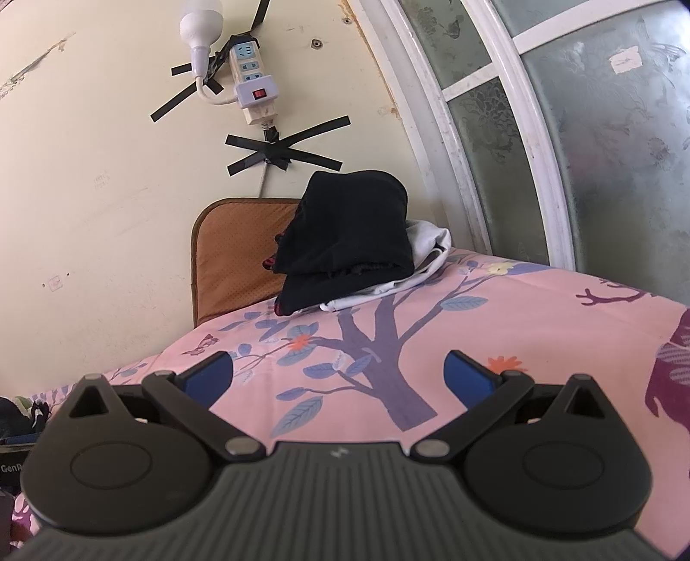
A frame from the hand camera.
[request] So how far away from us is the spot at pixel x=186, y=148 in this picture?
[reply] 0.466 m
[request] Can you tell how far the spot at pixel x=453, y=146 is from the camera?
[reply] 0.494 m
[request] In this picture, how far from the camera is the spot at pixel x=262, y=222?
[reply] 0.480 m
